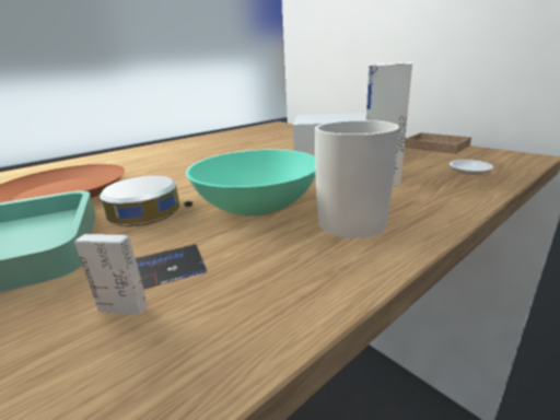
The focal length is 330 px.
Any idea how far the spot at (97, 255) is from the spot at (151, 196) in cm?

15.5

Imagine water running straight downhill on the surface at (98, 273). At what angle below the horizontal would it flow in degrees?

90

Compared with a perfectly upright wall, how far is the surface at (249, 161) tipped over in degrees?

25

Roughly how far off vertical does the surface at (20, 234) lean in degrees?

90

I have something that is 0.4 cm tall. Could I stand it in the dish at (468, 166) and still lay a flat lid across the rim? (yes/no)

Yes

